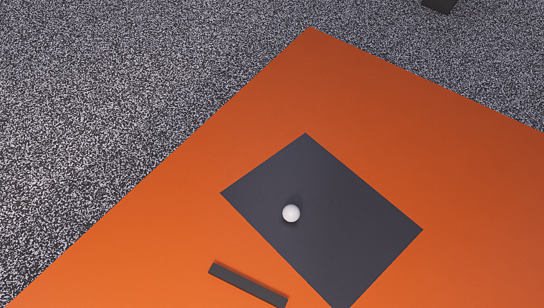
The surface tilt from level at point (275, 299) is 1°.
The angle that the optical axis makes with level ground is 52°.
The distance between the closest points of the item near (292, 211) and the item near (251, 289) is 155 mm.
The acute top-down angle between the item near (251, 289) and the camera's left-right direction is 25°.
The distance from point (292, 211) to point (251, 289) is 186 mm.
